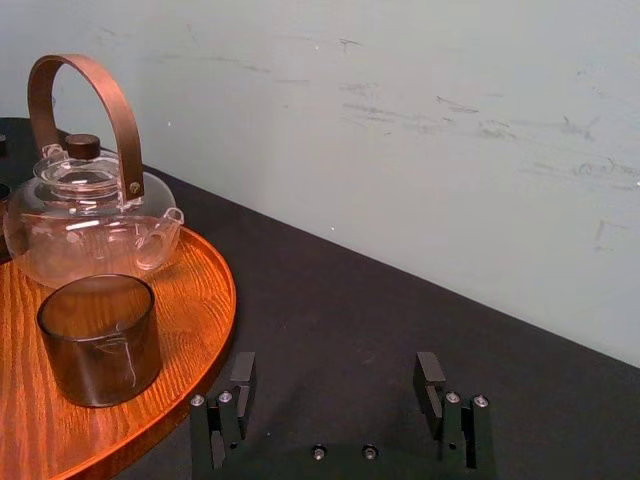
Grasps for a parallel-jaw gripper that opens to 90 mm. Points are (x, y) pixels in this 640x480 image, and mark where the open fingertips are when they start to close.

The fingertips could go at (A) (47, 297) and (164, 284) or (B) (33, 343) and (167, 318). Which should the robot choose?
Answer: B

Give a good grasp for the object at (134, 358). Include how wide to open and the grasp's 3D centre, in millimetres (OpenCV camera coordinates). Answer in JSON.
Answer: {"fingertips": [[24, 360], [173, 323]], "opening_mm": 87, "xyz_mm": [-143, 62, 257]}

